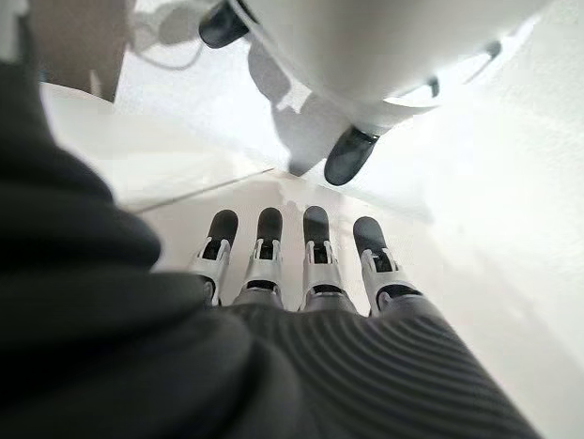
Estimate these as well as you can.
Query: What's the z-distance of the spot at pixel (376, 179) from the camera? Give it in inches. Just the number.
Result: 22.0
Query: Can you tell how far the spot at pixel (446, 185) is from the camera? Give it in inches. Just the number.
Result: 21.6
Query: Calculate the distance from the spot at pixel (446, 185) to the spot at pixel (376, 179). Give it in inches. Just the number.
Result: 4.6
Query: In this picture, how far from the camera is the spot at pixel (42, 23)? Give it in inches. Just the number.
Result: 20.9
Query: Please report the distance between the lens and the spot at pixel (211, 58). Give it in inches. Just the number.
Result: 20.4
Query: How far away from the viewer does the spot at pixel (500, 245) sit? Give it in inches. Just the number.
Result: 22.2
